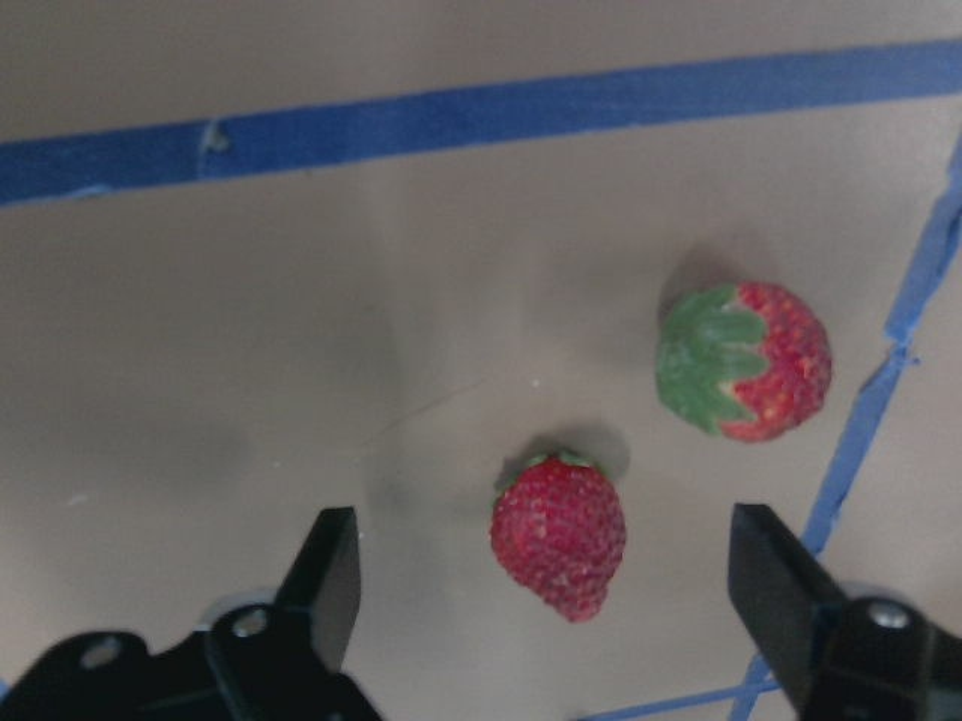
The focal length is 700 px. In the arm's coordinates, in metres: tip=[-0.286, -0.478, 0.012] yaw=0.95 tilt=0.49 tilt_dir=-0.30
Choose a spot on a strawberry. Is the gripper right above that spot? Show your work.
Strawberry: at (743, 352)
Going straight down, the gripper lands at: (543, 529)
Gap right in the image ≈ 0.035 m
Gap up in the image ≈ 0.051 m
Image right, in the arm's axes = (cos(yaw), sin(yaw)) = (cos(0.95), sin(0.95)) = (0.582, 0.813)
Image up, in the arm's axes = (-sin(yaw), cos(yaw)) = (-0.813, 0.582)
Move = gap right × image right + gap up × image up = 0.035 × (0.582, 0.813) + 0.051 × (-0.813, 0.582) = (-0.021, 0.058) m
Goal = tip + move = (-0.286, -0.478) + (-0.021, 0.058) = (-0.307, -0.420) m
Distance to move = √((-0.021)² + 0.058²) = 0.062 m
Lined up (within 0.02 m)? 0.062 ≥ 0.02, so no
